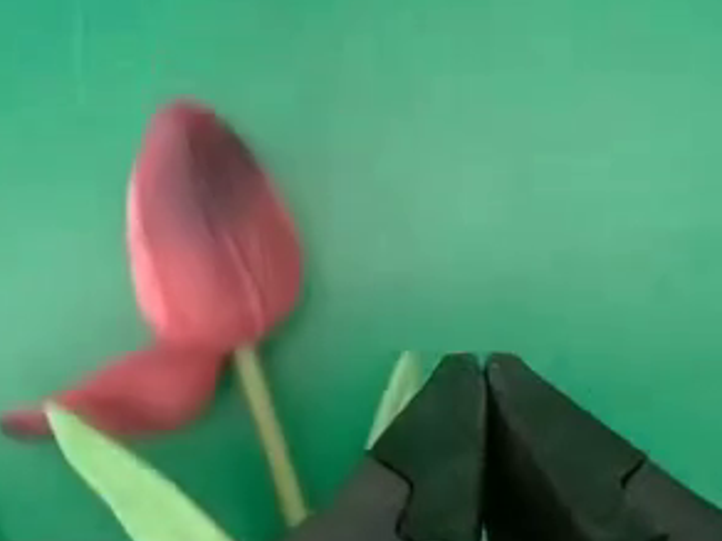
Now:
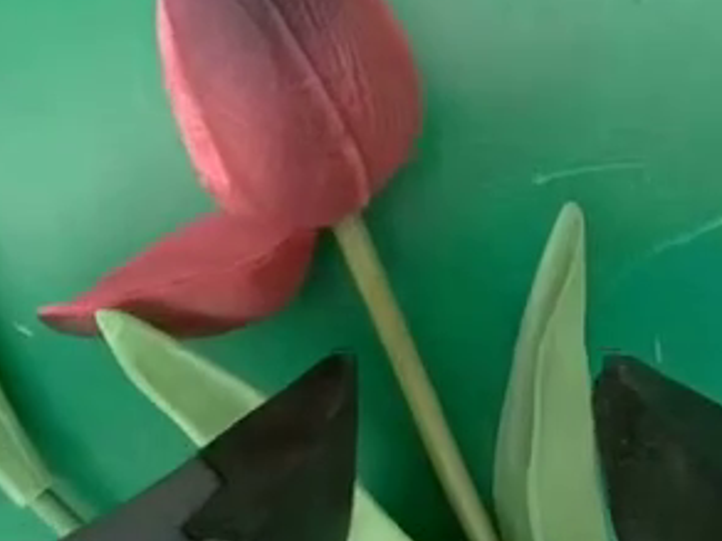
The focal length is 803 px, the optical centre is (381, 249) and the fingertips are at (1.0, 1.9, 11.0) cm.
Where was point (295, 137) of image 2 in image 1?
[210, 295]
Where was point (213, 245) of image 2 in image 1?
[148, 366]
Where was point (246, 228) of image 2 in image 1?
[174, 352]
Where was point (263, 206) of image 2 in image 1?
[190, 332]
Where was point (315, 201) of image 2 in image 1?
[226, 331]
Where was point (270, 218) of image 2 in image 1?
[194, 342]
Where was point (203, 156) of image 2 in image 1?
[150, 299]
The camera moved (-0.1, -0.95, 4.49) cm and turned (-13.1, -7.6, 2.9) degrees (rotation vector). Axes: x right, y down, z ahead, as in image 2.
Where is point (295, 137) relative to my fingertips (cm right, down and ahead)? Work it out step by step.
Match in image 1: (210, 295)
Lens distortion: small, but the point shifts too little to triangulate reliably
Depth ≈ 9.0 cm
Right of the camera = (x - centre x) * depth / focal length = (295 - 381) * 9.0 / 803 = -1.0 cm
Down from the camera = (y - centre y) * depth / focal length = (137 - 249) * 9.0 / 803 = -1.3 cm
From the fingertips = (right, down, depth) - fingertips = (-1.0, -1.3, 9.0) - (1.0, 1.9, 11.0) = (-2.0, -3.2, -2.0) cm
Between the fingers? no
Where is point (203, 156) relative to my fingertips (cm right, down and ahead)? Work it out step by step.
Match in image 1: (150, 299)
Lens distortion: small
Corrected for the turn = (150, 299) rotated by (13.1, 7.6, -2.9) degrees = (258, 124)
Parallax in x = 258 - 203 = 55 px
Pixels from centre = 258 - 381 = -123 px
Depth = (focal length * move right - pixels from centre * move ahead) / parallax = (803 * (-0.1) - (-123) * 4.49) / 55 = (-80.3 - (-552.27)) / 55 = 471.97 / 55 = 8.6 cm
Right of the camera = (x - centre x) * depth / focal length = (203 - 381) * 8.6 / 803 = -1.9 cm
Down from the camera = (y - centre y) * depth / focal length = (156 - 249) * 8.6 / 803 = -1.0 cm
From the fingertips = (right, down, depth) - fingertips = (-1.9, -1.0, 8.6) - (1.0, 1.9, 11.0) = (-2.9, -2.9, -2.4) cm
Between the fingers? no
